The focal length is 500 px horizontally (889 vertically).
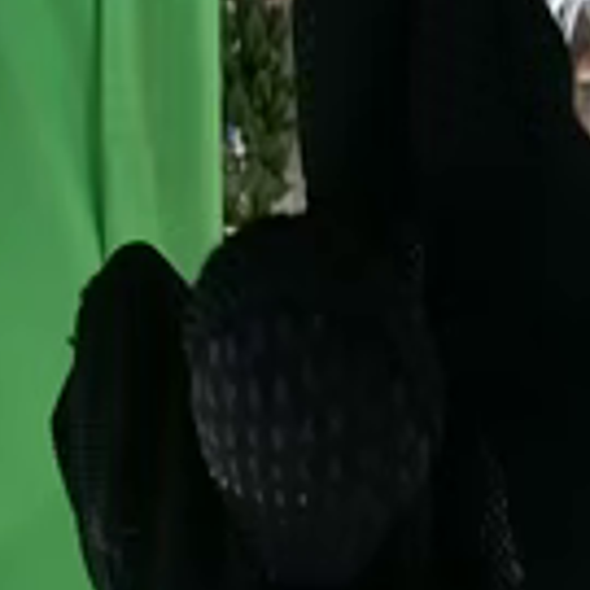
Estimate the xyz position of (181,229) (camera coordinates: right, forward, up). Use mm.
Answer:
(-314, 1401, 101)

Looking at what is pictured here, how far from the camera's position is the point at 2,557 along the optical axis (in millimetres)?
1125

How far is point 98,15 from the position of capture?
1.188 m

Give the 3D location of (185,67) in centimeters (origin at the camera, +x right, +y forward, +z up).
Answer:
(-29.5, 138.1, 34.6)

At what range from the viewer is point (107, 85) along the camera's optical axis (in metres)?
1.216

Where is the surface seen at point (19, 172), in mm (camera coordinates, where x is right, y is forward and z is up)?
(-582, 1082, 144)

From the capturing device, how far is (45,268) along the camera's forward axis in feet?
3.733

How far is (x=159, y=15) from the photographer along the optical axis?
4.294 feet

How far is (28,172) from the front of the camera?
3.593ft

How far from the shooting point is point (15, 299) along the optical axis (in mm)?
1092

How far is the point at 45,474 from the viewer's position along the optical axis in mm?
1177

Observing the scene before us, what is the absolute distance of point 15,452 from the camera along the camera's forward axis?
1121 mm
